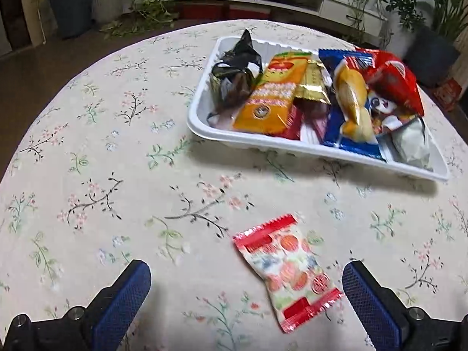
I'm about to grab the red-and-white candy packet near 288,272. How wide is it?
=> It's about 3.7 cm across.
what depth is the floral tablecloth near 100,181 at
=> Its depth is about 17.1 cm.
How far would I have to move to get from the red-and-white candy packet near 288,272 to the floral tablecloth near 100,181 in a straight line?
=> About 16.3 cm.
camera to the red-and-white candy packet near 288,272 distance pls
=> I'd say 14.0 cm.
